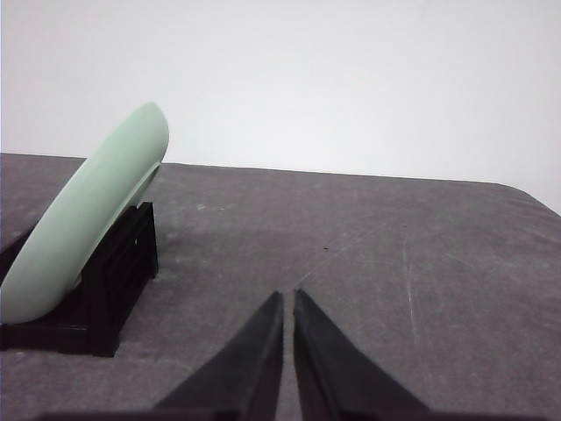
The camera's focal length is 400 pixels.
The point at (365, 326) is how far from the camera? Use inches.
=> 13.8
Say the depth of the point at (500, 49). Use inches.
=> 25.8
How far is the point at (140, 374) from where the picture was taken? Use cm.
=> 28.9
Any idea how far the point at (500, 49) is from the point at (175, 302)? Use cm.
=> 64.1
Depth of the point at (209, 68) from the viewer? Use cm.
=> 66.8
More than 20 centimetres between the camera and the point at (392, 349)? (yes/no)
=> yes
